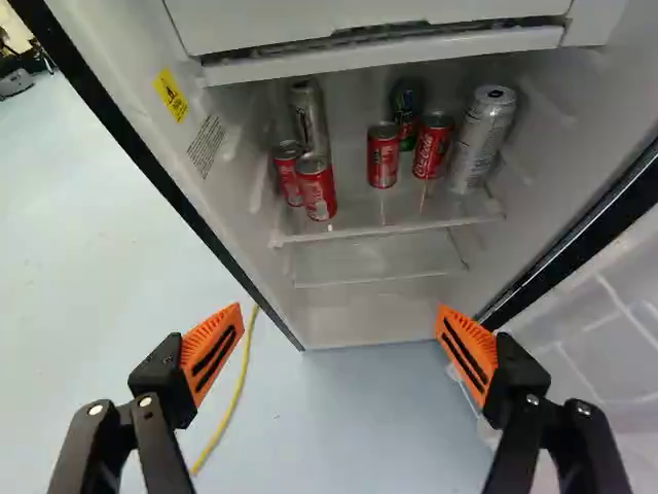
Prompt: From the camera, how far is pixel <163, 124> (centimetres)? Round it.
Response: 19 centimetres

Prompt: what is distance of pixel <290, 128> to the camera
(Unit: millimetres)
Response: 504 millimetres

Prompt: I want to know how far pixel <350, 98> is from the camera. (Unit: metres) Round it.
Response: 0.49 metres

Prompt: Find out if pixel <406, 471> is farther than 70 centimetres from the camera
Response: No

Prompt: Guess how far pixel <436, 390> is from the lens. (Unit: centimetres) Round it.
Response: 59 centimetres

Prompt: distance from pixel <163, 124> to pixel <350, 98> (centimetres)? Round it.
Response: 40 centimetres

